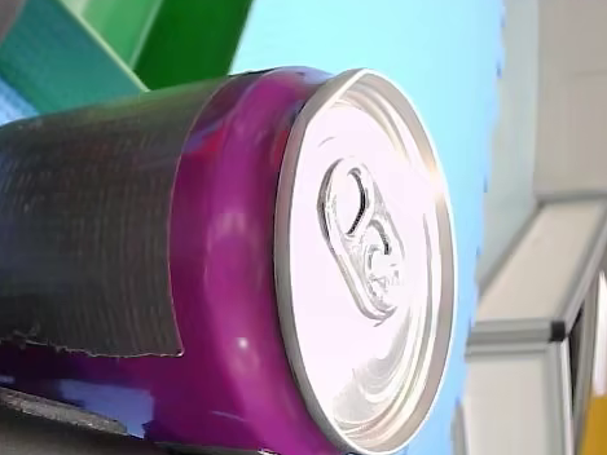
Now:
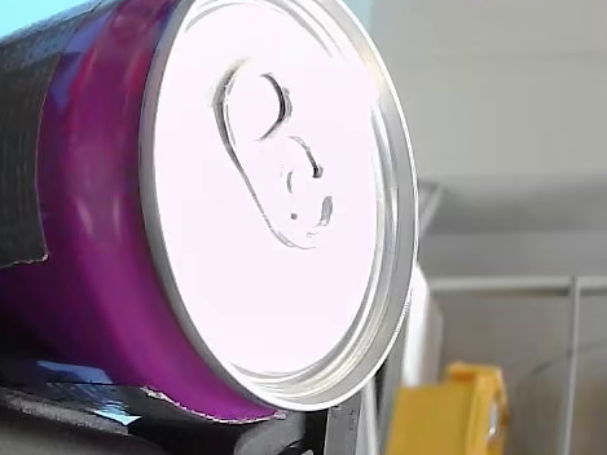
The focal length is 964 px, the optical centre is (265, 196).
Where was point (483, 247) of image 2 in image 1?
out of view
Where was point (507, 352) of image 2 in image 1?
out of view
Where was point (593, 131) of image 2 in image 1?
out of view
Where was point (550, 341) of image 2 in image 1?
out of view
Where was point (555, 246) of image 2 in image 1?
out of view
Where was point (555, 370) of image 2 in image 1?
out of view
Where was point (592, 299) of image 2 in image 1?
out of view
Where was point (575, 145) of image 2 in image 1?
out of view
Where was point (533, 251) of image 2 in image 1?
out of view
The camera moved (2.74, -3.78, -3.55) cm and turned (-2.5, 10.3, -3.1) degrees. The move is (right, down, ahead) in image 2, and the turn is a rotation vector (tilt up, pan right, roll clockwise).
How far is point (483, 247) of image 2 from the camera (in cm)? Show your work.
Match in image 1: out of view, so can't triangulate
Depth: about 213.1 cm
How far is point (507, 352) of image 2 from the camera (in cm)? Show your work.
Match in image 1: out of view, so can't triangulate
Depth: about 193.1 cm
